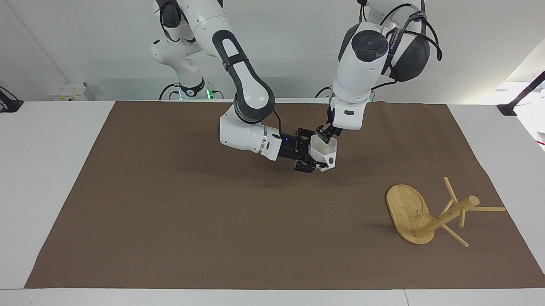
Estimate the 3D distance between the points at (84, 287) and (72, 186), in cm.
38.0
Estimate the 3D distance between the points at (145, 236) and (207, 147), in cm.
40.0
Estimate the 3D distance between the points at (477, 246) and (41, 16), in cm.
233.9
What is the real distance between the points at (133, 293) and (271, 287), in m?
0.406
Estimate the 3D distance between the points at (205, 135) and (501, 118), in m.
1.370
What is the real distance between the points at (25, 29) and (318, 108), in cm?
176.1
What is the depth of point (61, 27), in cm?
153.6
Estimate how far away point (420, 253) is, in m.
0.848
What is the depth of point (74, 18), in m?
1.494
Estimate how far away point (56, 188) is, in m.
0.961
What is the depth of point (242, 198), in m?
0.952
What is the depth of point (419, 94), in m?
2.062
